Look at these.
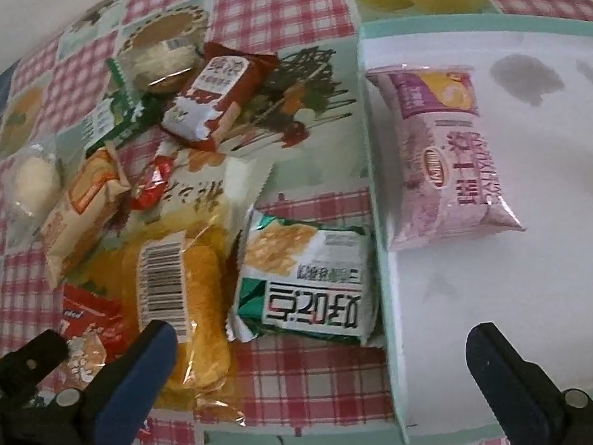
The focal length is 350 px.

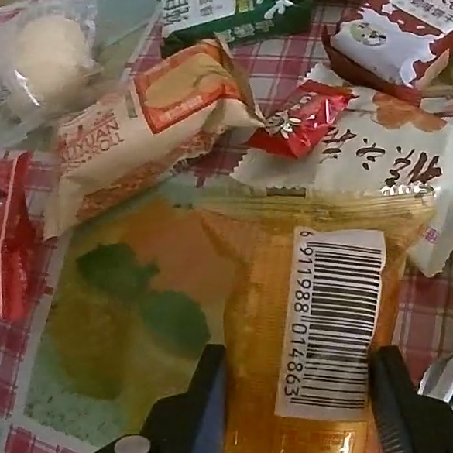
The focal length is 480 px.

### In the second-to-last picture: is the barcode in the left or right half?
left

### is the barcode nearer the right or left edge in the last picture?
right

